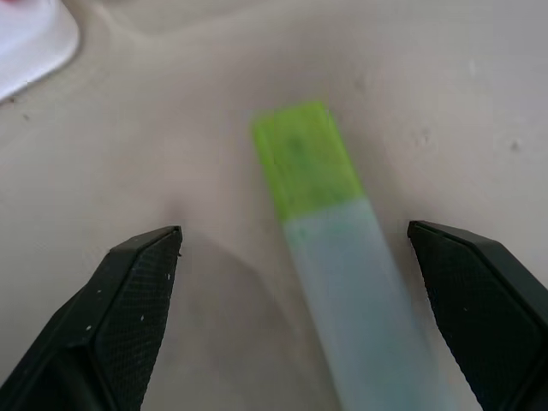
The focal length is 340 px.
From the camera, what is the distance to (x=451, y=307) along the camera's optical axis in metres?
0.079

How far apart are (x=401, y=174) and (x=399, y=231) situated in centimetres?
1.9

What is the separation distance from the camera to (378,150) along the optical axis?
11.0 cm

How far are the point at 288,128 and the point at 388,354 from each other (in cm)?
6.7

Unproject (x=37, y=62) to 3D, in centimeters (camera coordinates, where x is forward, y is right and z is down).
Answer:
(12.9, -9.0, -5.5)

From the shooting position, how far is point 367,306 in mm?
84

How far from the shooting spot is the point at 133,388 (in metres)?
0.067

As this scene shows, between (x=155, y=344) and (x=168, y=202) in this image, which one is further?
(x=168, y=202)

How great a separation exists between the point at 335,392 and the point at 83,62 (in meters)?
0.151

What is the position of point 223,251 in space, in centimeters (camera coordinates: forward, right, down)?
(10.2, -1.4, 1.4)

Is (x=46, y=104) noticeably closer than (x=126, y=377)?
No

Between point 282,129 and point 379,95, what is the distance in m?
0.041

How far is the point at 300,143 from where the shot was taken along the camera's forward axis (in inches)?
3.89

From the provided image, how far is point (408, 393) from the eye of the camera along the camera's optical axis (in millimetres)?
78

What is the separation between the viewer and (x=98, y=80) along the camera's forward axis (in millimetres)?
134

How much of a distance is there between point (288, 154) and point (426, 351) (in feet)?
0.209

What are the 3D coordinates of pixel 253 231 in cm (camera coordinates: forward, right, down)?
(10.3, -0.5, 0.8)

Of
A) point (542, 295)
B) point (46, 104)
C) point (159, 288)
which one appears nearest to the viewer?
point (542, 295)

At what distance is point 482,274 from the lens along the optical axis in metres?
0.067

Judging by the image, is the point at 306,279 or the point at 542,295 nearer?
the point at 542,295

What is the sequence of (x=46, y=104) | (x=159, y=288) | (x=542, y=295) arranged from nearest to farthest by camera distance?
(x=542, y=295) < (x=159, y=288) < (x=46, y=104)

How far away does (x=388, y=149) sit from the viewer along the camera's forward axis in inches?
4.34

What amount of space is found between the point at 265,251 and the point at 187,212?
0.028 metres
